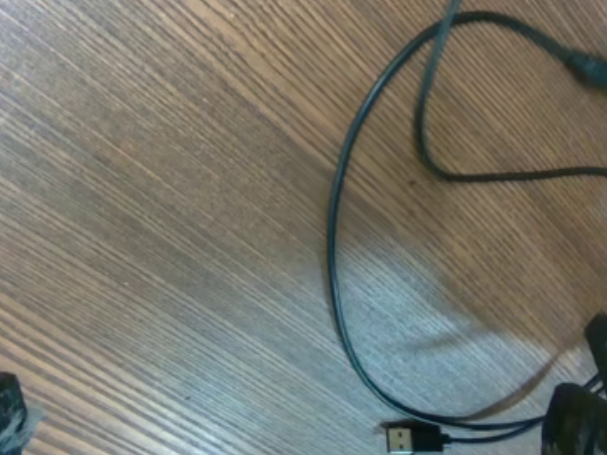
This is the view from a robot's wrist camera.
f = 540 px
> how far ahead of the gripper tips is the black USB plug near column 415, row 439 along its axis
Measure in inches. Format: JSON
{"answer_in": 5.3}
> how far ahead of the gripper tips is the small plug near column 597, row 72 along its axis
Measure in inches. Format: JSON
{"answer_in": 6.6}
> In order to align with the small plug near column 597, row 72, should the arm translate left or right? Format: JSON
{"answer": "right"}
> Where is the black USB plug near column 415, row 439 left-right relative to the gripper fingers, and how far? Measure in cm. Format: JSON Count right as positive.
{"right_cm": 6.6}
